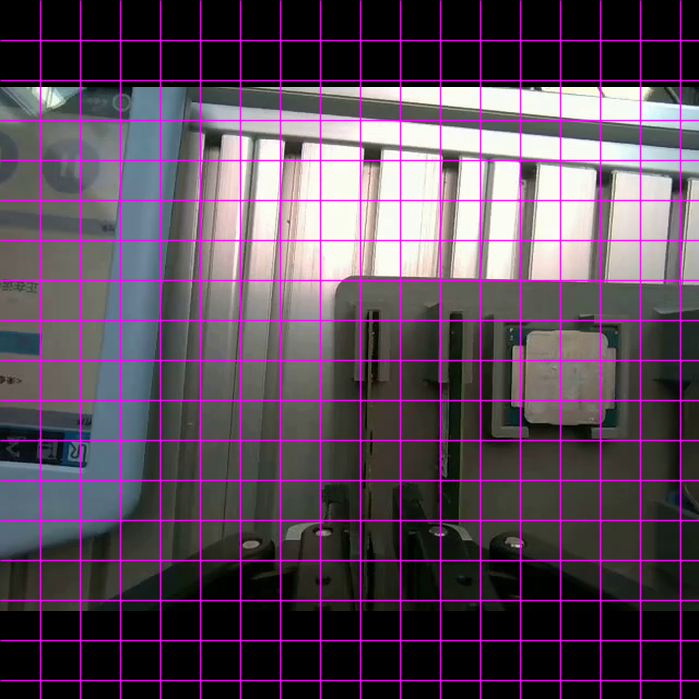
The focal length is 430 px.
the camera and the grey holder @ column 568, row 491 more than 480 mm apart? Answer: No.
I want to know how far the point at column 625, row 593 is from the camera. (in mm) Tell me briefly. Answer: 78 mm, roughly.
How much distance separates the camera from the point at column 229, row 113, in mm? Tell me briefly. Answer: Estimated at 213 mm.
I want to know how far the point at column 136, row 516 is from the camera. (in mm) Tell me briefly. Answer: It's roughly 211 mm from the lens.
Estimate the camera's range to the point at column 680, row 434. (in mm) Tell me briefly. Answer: Maybe 205 mm.
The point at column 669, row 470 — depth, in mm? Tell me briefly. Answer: Its depth is about 210 mm.
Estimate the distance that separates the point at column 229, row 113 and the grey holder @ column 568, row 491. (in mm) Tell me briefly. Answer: Straight line: 252 mm.
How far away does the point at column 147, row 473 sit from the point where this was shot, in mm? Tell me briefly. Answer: Roughly 211 mm.
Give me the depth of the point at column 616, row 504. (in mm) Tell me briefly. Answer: About 210 mm.
